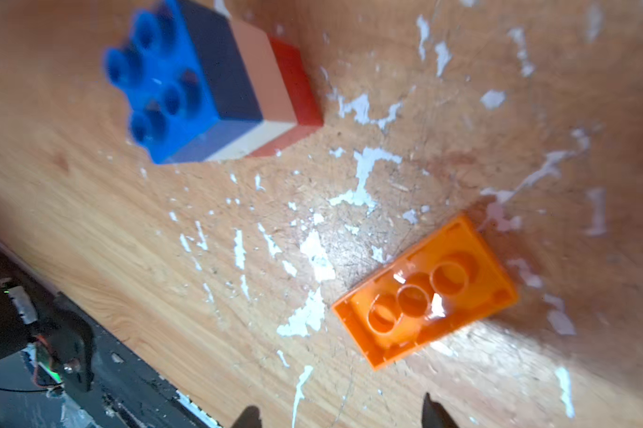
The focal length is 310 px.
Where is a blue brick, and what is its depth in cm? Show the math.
Location: (176, 67)
Endpoints: (128, 99), (240, 55)
Span in the image = sqrt((240 - 128)^2 + (99 - 55)^2) = 120 px
Real span ≈ 3.4 cm
Depth = focal length * real span / span in the image = 310 * 3.4 / 120 = 8.8 cm
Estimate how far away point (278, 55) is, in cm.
11.3
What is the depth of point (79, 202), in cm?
22.7
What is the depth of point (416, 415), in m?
0.146
